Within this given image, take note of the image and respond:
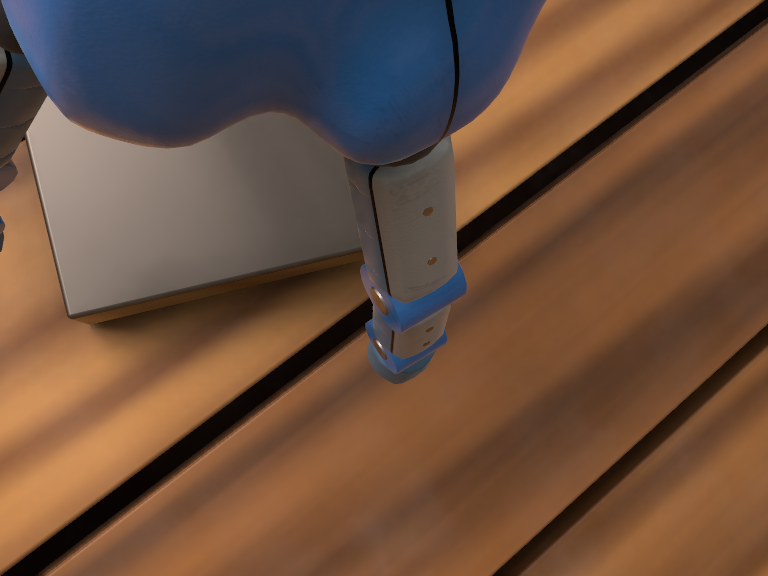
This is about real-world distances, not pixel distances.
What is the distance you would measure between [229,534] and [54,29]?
248mm

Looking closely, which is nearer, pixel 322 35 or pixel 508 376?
pixel 322 35

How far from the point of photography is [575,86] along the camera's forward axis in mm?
350

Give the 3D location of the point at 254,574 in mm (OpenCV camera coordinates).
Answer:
(-53, 117, 290)

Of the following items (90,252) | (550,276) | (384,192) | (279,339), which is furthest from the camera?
(550,276)

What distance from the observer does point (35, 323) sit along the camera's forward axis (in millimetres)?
289

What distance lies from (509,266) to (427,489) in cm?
10.7

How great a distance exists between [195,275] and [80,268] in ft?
0.14

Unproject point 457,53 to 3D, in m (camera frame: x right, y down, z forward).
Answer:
(0.009, -0.030, 0.090)

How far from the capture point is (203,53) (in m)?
0.08

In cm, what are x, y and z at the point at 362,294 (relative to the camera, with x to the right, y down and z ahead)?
(-1.0, 0.3, 31.7)

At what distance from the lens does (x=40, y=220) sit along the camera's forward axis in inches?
11.54

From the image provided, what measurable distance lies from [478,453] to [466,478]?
12 mm

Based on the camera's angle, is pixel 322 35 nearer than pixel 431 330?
Yes

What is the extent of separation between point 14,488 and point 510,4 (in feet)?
0.91

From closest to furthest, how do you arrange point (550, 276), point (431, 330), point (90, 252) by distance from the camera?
point (431, 330)
point (90, 252)
point (550, 276)

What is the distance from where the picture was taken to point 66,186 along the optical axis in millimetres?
263

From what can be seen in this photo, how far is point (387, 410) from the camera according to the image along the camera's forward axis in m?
0.31

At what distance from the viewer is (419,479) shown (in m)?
0.31

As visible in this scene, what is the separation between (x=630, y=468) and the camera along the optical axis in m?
0.34

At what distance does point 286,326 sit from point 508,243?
10.9cm

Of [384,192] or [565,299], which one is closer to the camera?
[384,192]

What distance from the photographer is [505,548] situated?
313 millimetres
